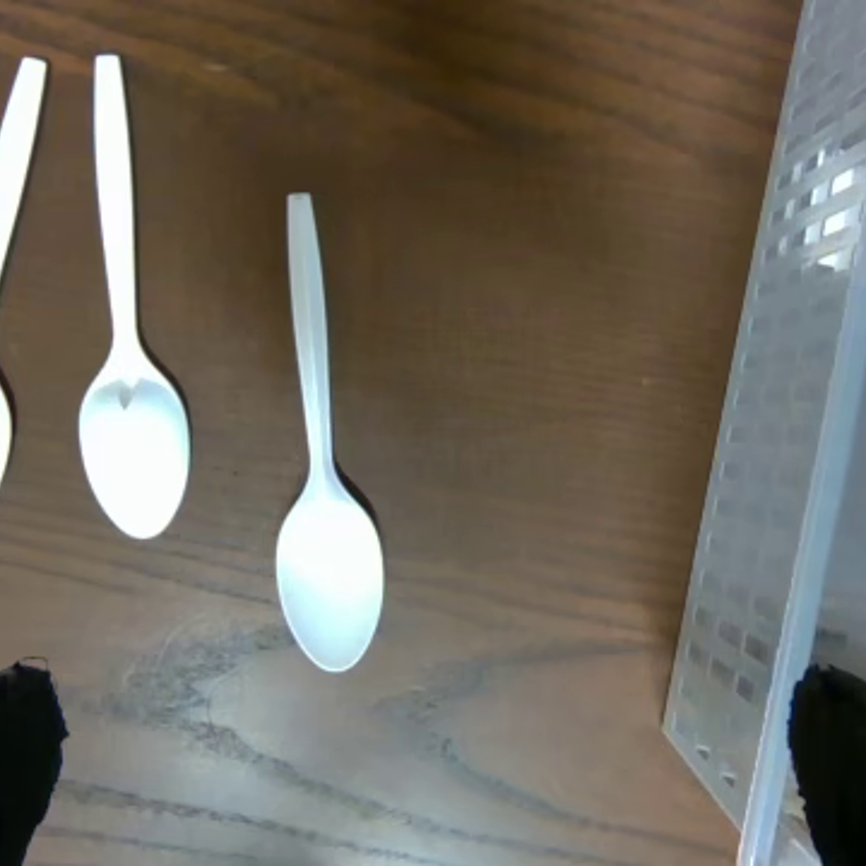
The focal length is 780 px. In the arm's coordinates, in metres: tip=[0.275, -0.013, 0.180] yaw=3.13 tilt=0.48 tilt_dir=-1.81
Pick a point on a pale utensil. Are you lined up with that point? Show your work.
Pale utensil: pixel (328, 540)
Spot straight below the gripper: (352, 531)
Error right in the picture ≈ -0.009 m
Error up in the picture ≈ -0.003 m
Picture right, in the arm's axes = (cos(yaw), sin(yaw)) = (cos(3.13), sin(3.13)) = (-1.000, 0.012)
Picture up, in the arm's axes = (-sin(yaw), cos(yaw)) = (-0.012, -1.000)
Move = error right * picture right + error up * picture up = -0.009 * (-1.000, 0.012) + (-0.003) * (-0.012, -1.000) = (0.009, 0.003) m
Goal = tip + move = (0.275, -0.013) + (0.009, 0.003) = (0.284, -0.010) m
Distance to move = sqrt(0.009^2 + 0.003^2) = 0.009 m
Lined up (within 0.02 m)? 0.009 < 0.02, so yes
